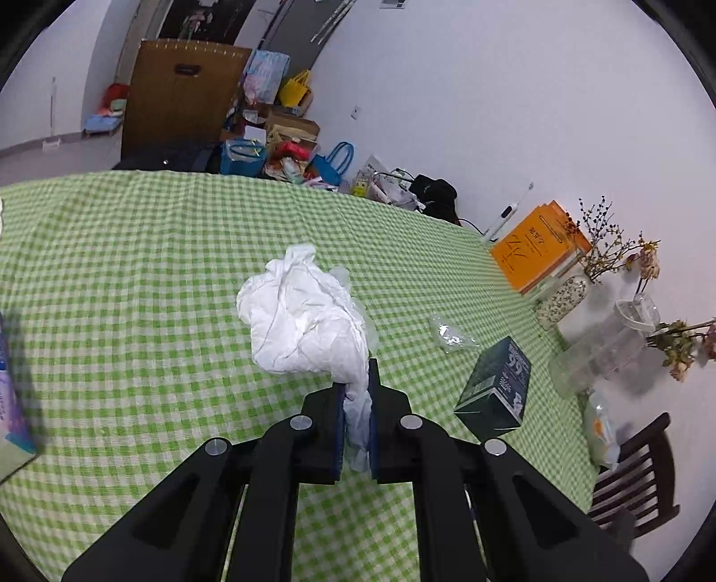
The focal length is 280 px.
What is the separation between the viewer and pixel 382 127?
1225 millimetres

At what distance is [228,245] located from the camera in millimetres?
272

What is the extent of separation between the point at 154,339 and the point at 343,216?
33.1cm

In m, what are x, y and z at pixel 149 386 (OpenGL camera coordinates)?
(-0.150, -0.062, -0.154)

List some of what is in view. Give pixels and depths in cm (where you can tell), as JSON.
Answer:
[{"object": "green checked tablecloth", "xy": [134, 269], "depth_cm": 19.6}, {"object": "clear wrapper", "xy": [452, 334]}, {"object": "chair", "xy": [636, 475]}, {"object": "crumpled white paper wad", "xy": [304, 314], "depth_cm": 10.9}]

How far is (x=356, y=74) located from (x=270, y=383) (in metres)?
1.928

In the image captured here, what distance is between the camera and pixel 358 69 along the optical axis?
1335 millimetres

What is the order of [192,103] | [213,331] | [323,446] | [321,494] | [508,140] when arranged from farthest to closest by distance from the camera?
[508,140]
[192,103]
[213,331]
[321,494]
[323,446]

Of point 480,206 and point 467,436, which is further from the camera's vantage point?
point 480,206

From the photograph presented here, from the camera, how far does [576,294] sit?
52.0 centimetres

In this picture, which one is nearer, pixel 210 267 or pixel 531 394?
pixel 210 267

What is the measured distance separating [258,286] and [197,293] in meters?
0.143

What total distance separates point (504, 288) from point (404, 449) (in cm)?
64.8

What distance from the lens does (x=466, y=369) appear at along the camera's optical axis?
34.1 centimetres

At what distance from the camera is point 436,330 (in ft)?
1.174

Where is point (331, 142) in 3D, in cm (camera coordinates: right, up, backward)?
(-14.8, 104.4, -158.6)

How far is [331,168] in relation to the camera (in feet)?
4.837

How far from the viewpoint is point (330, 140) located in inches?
62.79
